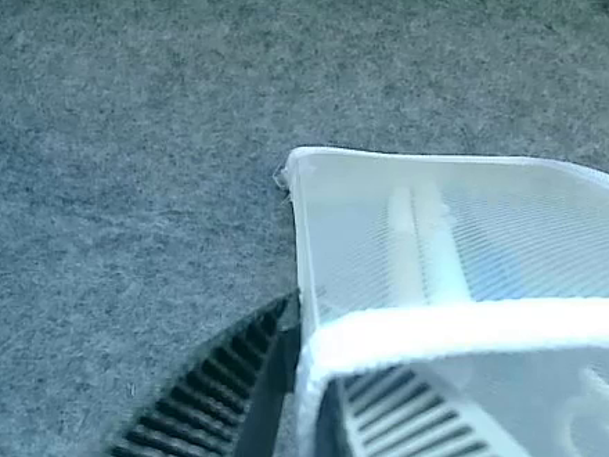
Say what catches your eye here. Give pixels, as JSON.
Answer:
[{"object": "pouch", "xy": [530, 262]}]

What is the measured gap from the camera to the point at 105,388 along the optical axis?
0.272 m

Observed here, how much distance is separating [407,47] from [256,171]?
0.328 feet

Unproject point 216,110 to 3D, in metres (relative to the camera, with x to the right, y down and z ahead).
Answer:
(-0.043, -0.058, 0.306)

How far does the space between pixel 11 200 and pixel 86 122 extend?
50mm

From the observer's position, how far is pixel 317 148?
29.9cm

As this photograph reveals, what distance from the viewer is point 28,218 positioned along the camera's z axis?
29.3 centimetres

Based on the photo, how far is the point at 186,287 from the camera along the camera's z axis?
0.283 metres

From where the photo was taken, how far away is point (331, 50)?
31.4 centimetres

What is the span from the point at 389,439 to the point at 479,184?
0.205 m

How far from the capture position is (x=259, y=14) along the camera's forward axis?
1.050 ft

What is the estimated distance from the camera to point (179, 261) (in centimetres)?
28.6

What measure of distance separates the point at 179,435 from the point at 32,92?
10.38 inches

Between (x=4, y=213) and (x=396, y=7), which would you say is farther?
(x=396, y=7)

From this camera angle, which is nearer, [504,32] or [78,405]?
[78,405]

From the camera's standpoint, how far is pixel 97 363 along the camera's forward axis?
0.275m

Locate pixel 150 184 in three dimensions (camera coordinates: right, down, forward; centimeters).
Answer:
(-7.3, -2.1, 29.6)
